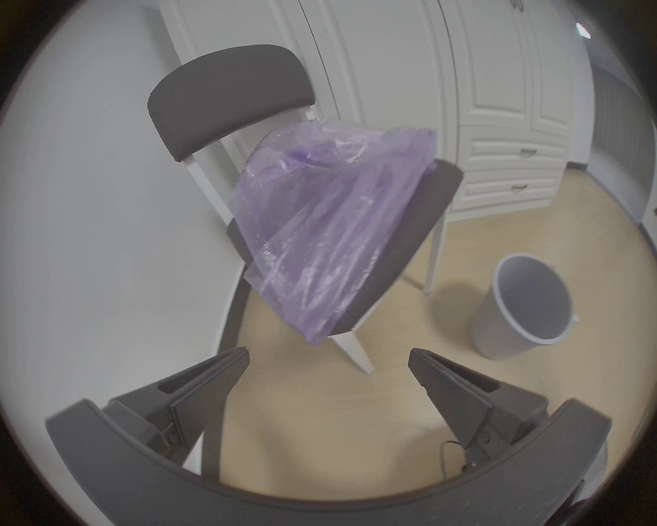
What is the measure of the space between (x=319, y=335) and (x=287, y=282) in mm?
50

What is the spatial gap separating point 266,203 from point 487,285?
2.385 ft

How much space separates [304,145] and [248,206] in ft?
0.549

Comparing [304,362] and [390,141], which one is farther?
[304,362]

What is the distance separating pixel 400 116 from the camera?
0.431 metres

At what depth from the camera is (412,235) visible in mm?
182

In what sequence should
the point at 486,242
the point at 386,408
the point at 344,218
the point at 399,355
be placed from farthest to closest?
the point at 486,242 > the point at 399,355 > the point at 386,408 > the point at 344,218

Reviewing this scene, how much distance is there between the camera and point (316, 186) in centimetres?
22.2

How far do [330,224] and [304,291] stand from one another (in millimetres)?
65

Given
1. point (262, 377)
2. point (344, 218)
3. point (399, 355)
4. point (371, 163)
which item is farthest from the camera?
point (262, 377)

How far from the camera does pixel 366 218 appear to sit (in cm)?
15.8

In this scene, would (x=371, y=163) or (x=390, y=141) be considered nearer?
(x=371, y=163)

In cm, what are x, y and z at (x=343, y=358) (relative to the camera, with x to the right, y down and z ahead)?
(4.9, 29.6, 51.5)

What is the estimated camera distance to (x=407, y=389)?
40.1 centimetres

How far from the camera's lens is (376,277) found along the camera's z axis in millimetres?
156

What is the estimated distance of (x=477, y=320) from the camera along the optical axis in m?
0.382

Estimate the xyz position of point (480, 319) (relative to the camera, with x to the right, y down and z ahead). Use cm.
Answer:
(39.2, 14.2, 35.6)

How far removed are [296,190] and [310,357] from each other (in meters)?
0.519

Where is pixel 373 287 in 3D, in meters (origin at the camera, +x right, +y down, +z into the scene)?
(0.040, 0.021, 0.153)

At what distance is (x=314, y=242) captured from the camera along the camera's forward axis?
153 millimetres

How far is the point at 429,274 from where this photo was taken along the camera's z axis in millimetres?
487

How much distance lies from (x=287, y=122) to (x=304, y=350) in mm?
735
